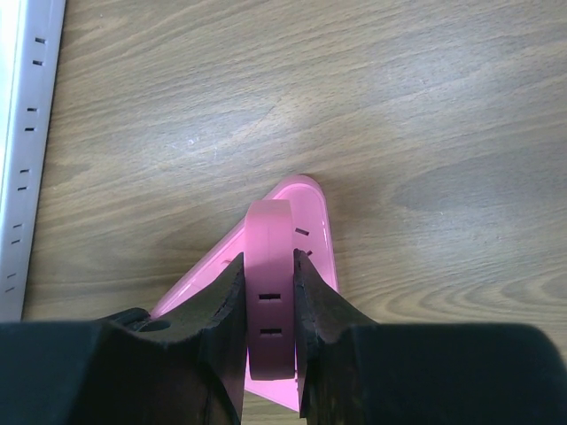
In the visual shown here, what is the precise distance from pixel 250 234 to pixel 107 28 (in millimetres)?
182

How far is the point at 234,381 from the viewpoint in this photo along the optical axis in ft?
0.301

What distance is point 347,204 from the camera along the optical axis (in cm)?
21.1

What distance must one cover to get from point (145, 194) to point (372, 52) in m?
0.166

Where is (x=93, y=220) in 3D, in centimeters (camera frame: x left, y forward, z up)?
(13.7, 24.8, -0.3)

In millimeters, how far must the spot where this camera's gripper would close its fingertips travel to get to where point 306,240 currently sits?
42

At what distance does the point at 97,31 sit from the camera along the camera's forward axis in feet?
0.703

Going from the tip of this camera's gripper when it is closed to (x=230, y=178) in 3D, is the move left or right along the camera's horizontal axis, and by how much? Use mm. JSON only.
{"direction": "left", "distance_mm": 29}

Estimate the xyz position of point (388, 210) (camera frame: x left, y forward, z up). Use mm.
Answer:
(-61, 207, 3)

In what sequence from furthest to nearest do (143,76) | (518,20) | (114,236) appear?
(114,236) > (143,76) > (518,20)

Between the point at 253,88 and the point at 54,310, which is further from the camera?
the point at 54,310

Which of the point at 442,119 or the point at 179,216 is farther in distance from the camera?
the point at 179,216

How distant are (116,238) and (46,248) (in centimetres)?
6.3

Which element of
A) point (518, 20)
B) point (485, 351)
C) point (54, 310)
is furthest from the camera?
point (54, 310)

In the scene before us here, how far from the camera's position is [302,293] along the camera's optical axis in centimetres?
9.8

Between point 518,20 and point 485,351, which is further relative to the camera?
point 518,20

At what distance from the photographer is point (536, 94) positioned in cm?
17.9

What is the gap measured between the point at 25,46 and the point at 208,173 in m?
0.124

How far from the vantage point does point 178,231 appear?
0.237m

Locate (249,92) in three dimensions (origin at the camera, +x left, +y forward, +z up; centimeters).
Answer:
(2.1, 20.6, 7.2)

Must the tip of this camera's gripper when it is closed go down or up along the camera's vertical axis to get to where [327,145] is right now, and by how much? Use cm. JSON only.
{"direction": "up", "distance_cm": 6.0}

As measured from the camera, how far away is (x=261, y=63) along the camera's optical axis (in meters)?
0.201

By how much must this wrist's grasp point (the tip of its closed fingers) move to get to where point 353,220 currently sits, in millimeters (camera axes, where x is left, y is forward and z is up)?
(-46, 64, 16)

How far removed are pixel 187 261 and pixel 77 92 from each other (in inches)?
5.21

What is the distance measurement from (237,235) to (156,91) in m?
0.104

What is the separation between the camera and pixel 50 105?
228mm

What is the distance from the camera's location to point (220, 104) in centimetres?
21.1
